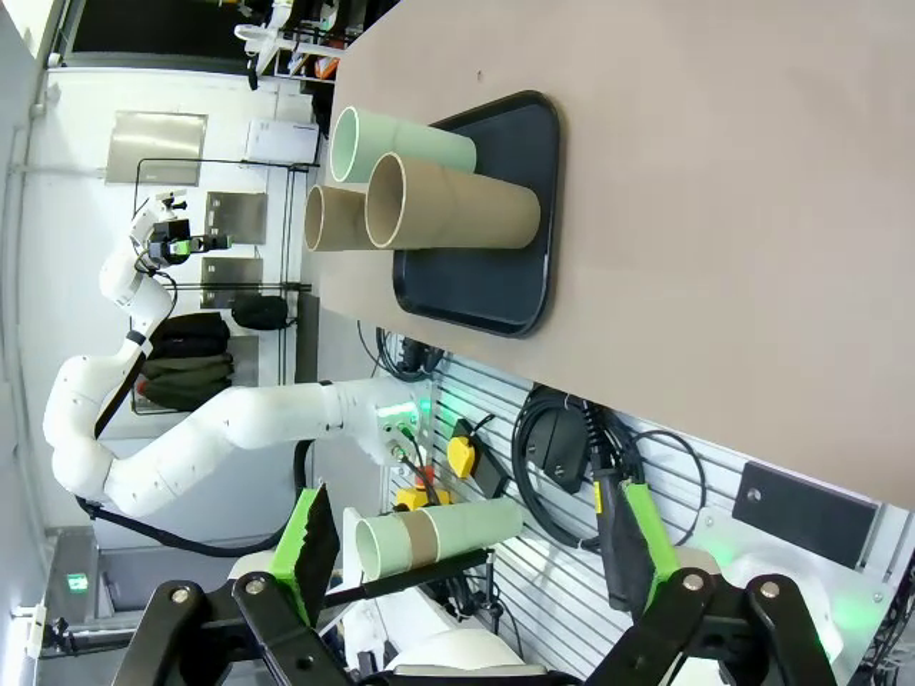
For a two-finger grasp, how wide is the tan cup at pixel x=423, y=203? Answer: 7.1 centimeters
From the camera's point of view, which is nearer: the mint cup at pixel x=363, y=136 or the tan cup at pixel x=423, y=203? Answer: the tan cup
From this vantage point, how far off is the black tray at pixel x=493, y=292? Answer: 57.5 centimeters
